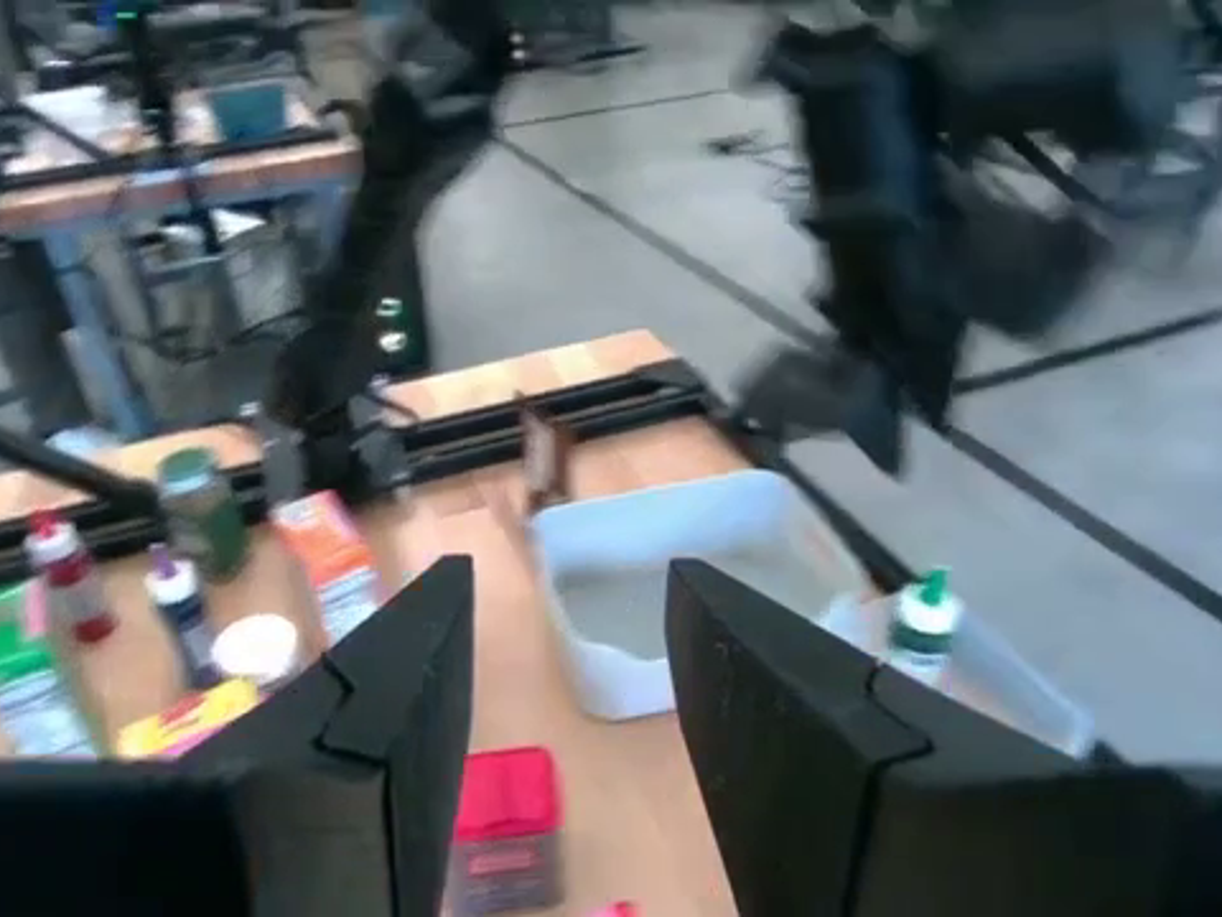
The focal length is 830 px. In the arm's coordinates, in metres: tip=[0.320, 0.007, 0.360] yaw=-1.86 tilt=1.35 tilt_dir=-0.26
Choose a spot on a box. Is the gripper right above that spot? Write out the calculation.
Box: pixel (507, 824)
Where the gripper would land: below the image
Offset right in the image ≈ -0.037 m
Offset up in the image ≈ 0.157 m
Image right, in the arm's axes = (cos(yaw), sin(yaw)) = (cos(-1.86), sin(-1.86)) = (-0.285, -0.958)
Image up, in the arm's axes = (-sin(yaw), cos(yaw)) = (0.958, -0.285)
Move = offset right × image right + offset up × image up = -0.037 × (-0.285, -0.958) + 0.157 × (0.958, -0.285) = (0.161, -0.009) m
Target = tip + move = (0.320, 0.007) + (0.161, -0.009) = (0.481, -0.002) m
Distance to move = √(0.161² + (-0.009)²) = 0.161 m
Lined up (within 0.02 m)? 0.161 ≥ 0.02, so no
